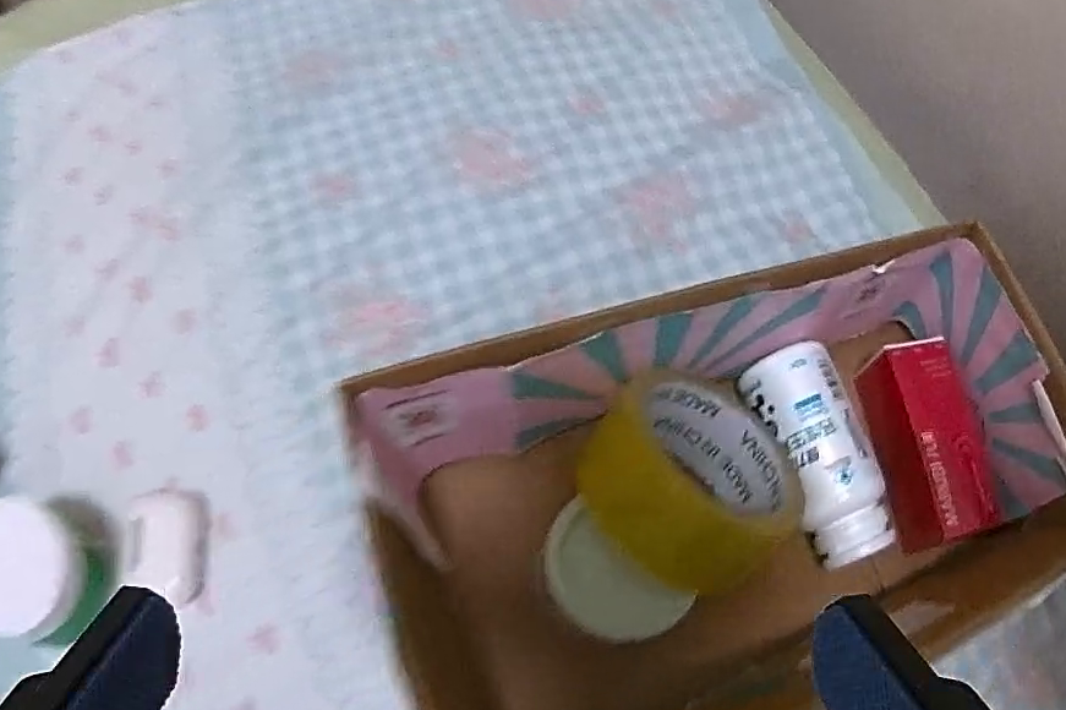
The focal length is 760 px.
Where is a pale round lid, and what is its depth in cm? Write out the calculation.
Pixel: (607, 584)
Edges: (572, 622), (629, 556)
Span in the image = sqrt((629 - 572)^2 + (622 - 556)^2) = 87 px
Real span ≈ 3.5 cm
Distance from the camera = focal length * real span / span in the image = 760 * 3.5 / 87 = 30.6 cm
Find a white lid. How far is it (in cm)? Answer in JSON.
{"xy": [14, 566], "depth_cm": 28.9}
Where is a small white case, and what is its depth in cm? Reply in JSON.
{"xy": [169, 539], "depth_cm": 33.1}
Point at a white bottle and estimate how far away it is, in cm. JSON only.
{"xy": [821, 447], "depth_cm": 31.1}
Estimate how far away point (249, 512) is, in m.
0.345
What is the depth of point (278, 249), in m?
0.402
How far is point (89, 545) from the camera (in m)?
0.323
